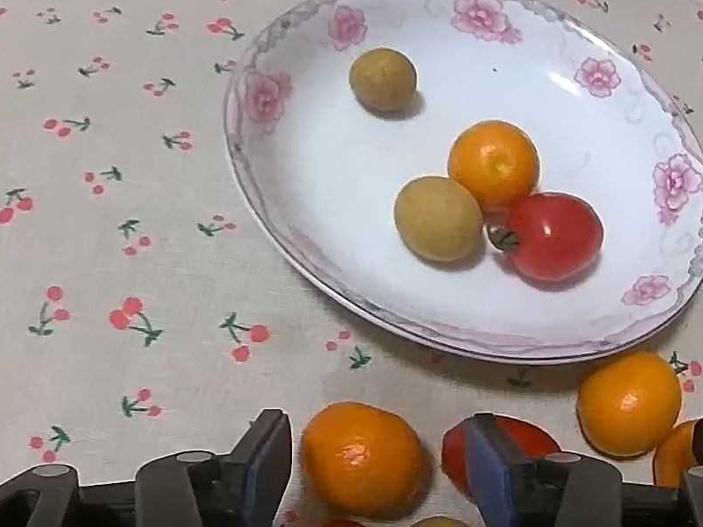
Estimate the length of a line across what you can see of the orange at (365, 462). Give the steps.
Actual span ≈ 3.1 cm
Opposite edges: (358, 518), (373, 406)
Span in pixels = √((373 - 358)² + (518 - 406)²) = 113 px
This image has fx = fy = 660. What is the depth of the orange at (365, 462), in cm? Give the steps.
Depth = focal length × actual span / span in pixels = 660 × 3.1 / 113 = 18.1 cm
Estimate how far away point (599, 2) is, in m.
0.342
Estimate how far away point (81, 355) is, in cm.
19.5
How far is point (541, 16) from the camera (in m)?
0.277
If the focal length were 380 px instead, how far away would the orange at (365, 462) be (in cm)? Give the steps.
Depth = focal length × actual span / span in pixels = 380 × 3.1 / 113 = 10.4 cm
